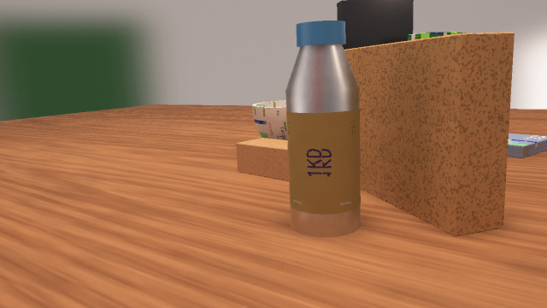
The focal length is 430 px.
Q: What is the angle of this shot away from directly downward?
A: 79 degrees
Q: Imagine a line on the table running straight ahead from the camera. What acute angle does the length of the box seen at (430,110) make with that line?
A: 17 degrees
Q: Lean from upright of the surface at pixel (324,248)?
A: 90 degrees
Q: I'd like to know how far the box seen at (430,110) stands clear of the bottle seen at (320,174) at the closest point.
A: 38 millimetres
